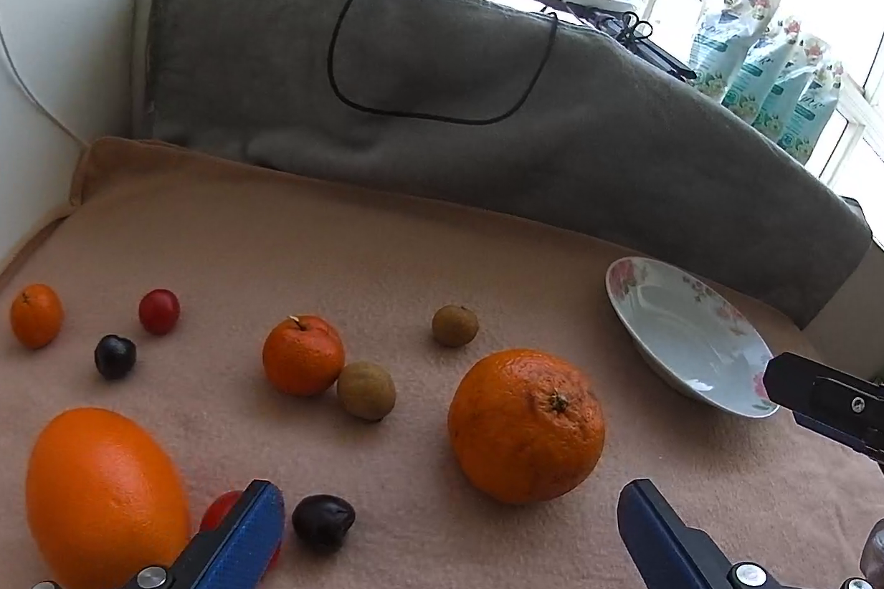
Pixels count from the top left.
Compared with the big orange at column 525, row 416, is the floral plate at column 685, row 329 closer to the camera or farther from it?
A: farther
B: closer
A
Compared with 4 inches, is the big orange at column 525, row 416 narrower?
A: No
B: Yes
B
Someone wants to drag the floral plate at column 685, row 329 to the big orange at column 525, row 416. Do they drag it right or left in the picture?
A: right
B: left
B
